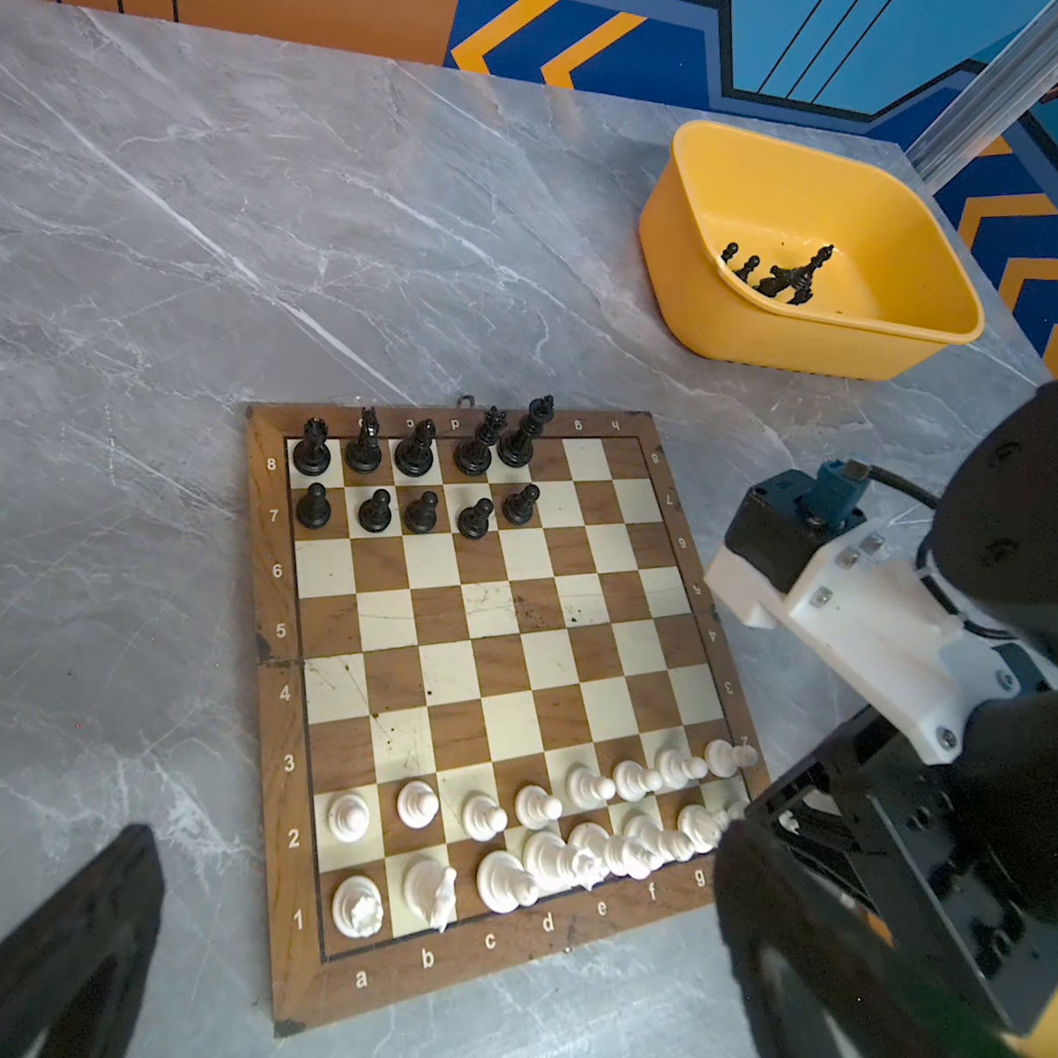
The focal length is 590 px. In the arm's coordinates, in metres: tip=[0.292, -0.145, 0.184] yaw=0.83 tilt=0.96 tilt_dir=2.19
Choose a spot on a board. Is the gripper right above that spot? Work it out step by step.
Board: pixel (496, 642)
Going straight down, the gripper lands at: (320, 847)
Error right in the image ≈ 0.075 m
Error up in the image ≈ 0.079 m
Image right, in the arm's axes = (cos(yaw), sin(yaw)) = (cos(0.83), sin(0.83)) = (0.675, 0.738)
Image up, in the arm's axes = (-sin(yaw), cos(yaw)) = (-0.738, 0.675)
Move = error right × image right + error up × image up = 0.075 × (0.675, 0.738) + 0.079 × (-0.738, 0.675) = (-0.008, 0.109) m
Target = tip + move = (0.292, -0.145) + (-0.008, 0.109) = (0.284, -0.036) m
Distance to move = √((-0.008)² + 0.109²) = 0.109 m
Lined up (within 0.02 m)? 0.109 ≥ 0.02, so no
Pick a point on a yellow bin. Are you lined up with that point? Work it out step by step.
Yellow bin: pixel (808, 349)
Going straight down, the gripper lands at: (320, 847)
Error right in the image ≈ 0.308 m
Error up in the image ≈ 0.281 m
Image right, in the arm's axes = (cos(yaw), sin(yaw)) = (cos(0.83), sin(0.83)) = (0.675, 0.738)
Image up, in the arm's axes = (-sin(yaw), cos(yaw)) = (-0.738, 0.675)
Move = error right × image right + error up × image up = 0.308 × (0.675, 0.738) + 0.281 × (-0.738, 0.675) = (0.001, 0.417) m
Target = tip + move = (0.292, -0.145) + (0.001, 0.417) = (0.293, 0.272) m
Distance to move = √(0.001² + 0.417²) = 0.417 m
Lined up (within 0.02 m)? 0.417 ≥ 0.02, so no
